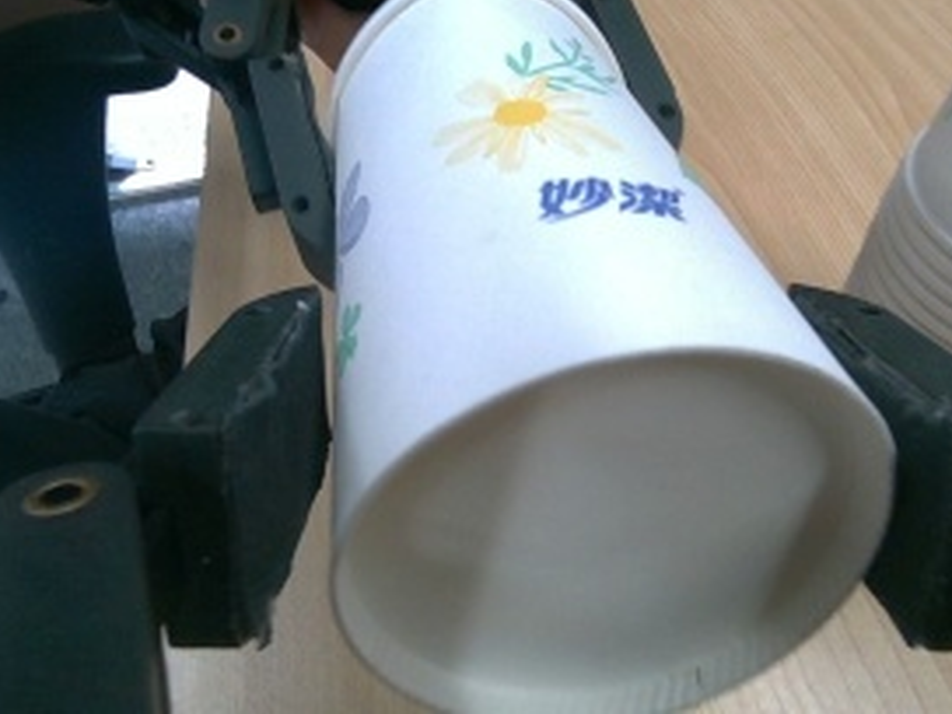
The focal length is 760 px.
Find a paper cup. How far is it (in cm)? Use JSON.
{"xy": [614, 463], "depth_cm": 7.1}
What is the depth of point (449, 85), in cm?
9.6
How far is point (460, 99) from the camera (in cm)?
9.3
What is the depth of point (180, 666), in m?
0.215
